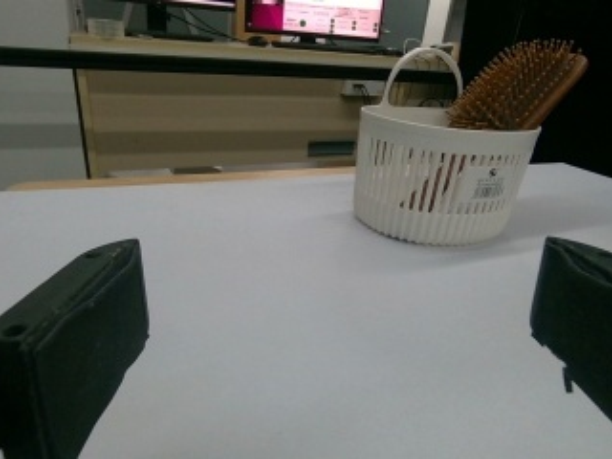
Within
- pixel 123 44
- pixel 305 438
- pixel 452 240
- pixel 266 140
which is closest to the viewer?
pixel 305 438

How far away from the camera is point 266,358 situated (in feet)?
0.712

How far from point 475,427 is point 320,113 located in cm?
153.1

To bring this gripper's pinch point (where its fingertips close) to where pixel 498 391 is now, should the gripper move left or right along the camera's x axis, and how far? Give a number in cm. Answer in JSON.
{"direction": "right", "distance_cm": 9.0}

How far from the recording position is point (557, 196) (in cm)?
52.6

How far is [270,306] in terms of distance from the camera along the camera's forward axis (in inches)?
10.18

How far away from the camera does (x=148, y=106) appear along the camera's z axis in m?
1.336

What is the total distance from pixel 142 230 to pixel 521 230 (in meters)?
0.353

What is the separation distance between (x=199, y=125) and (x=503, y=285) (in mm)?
1308

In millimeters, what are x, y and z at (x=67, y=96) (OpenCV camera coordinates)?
(-715, -399, 1216)

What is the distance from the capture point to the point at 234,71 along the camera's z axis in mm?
1122

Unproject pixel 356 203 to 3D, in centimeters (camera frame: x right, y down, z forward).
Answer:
(4.7, -2.4, 38.9)

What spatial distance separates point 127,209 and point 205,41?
54.48 inches

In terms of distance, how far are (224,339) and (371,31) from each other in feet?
6.259

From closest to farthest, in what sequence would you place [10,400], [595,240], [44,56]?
[10,400] < [595,240] < [44,56]

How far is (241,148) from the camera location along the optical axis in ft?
5.078

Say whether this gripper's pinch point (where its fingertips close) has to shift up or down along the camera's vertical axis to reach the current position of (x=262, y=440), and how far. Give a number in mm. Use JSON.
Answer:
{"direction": "down", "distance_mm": 81}

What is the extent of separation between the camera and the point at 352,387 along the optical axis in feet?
0.670

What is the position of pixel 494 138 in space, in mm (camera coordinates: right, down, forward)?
(142, -69, 318)

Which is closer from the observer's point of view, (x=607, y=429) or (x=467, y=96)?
(x=607, y=429)

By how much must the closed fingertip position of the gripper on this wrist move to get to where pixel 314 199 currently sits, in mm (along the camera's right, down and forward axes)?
(3, -39, 329)

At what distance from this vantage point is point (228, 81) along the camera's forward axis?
4.615ft

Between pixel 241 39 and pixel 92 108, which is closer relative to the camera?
pixel 92 108

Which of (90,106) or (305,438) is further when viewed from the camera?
(90,106)

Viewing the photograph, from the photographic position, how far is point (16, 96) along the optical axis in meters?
1.153

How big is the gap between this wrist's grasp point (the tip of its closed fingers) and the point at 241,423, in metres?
0.106

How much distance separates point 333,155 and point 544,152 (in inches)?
32.27
